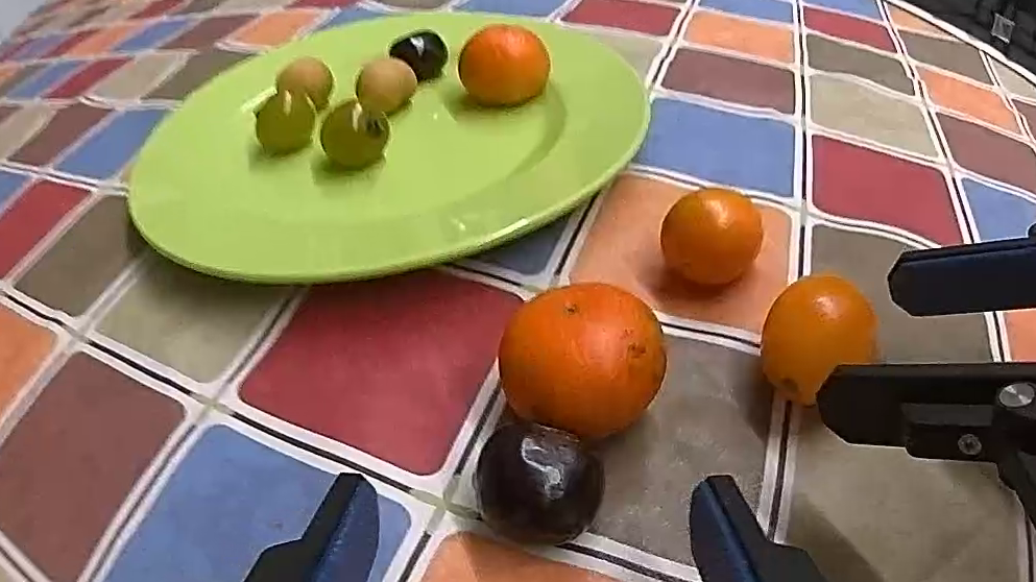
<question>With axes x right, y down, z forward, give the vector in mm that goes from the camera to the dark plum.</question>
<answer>1, 33, 129</answer>
